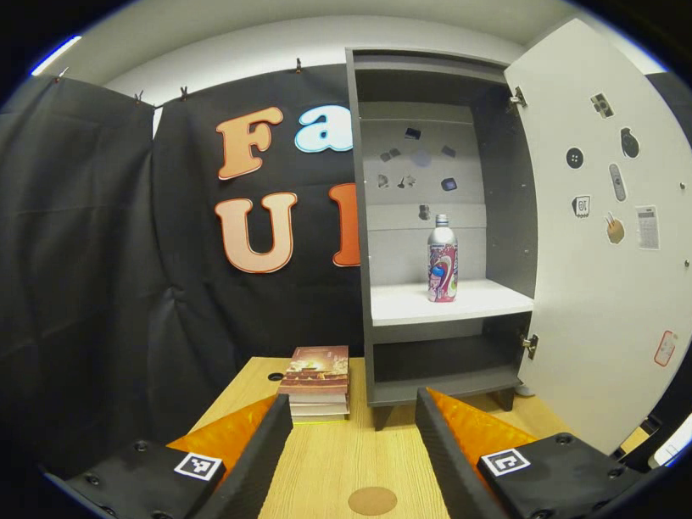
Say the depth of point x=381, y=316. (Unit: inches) Somewhere near 19.4 in.
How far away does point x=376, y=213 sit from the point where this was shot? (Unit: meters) 0.741 m, roughly.
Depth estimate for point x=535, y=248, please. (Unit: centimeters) About 47.4 cm.
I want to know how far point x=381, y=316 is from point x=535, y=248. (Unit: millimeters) ~364 mm
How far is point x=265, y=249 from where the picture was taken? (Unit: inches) 37.8 in.
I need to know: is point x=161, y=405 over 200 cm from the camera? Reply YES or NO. NO
